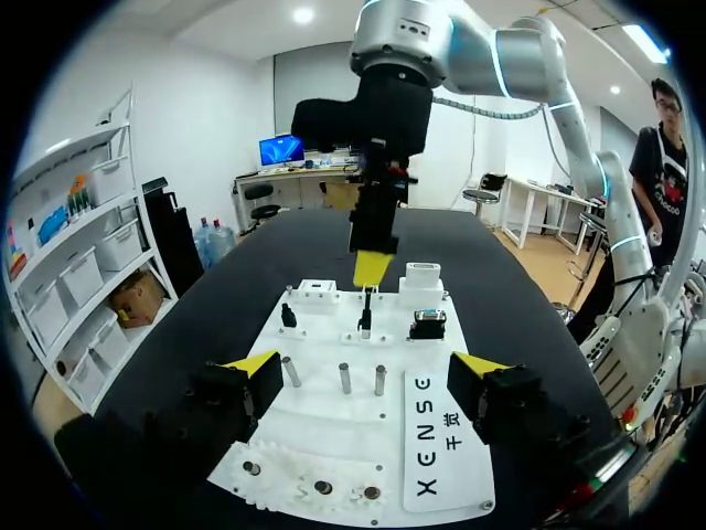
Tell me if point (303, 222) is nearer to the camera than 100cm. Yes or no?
Yes.
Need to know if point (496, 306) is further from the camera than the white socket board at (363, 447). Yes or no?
Yes.
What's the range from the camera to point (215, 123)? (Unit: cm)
174.7cm.
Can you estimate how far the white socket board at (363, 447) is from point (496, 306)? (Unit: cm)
27.4cm.
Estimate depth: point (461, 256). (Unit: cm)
45.8cm.
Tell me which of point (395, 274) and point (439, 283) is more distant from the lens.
Point (395, 274).
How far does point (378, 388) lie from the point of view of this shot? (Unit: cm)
18.5cm.
